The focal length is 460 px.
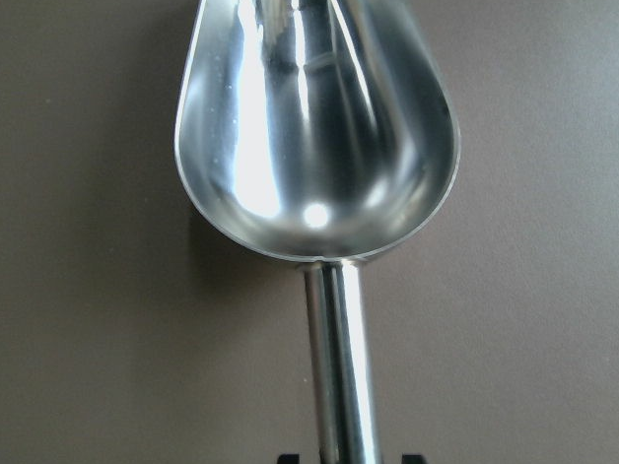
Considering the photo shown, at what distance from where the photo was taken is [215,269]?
0.625ft

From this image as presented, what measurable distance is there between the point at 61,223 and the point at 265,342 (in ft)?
0.324

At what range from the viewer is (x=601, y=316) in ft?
0.637

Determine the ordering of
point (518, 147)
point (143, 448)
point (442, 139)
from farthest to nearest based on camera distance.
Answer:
1. point (518, 147)
2. point (143, 448)
3. point (442, 139)

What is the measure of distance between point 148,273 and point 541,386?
17.0cm

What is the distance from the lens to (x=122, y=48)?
0.664 ft

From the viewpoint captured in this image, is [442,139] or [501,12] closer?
[442,139]

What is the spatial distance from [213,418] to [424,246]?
0.367 ft

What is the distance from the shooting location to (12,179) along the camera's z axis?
19.2 cm

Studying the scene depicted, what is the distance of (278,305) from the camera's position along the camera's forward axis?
0.622 feet

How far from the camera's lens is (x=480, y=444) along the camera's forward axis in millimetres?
185

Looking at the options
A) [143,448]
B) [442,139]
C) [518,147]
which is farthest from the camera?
[518,147]

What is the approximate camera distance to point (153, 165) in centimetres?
19.6

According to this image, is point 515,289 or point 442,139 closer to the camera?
point 442,139

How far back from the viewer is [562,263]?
0.646 feet

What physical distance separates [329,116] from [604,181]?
0.131 metres

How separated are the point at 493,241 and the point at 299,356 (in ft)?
0.316

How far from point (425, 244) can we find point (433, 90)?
0.066 meters

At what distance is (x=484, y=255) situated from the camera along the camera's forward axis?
19.6cm

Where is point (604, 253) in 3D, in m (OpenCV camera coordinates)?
(0.129, 0.009, 0.198)

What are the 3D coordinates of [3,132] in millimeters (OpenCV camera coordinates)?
(-131, -43, 195)

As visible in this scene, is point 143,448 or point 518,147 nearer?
point 143,448

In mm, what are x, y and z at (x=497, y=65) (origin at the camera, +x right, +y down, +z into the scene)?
(86, -77, 208)
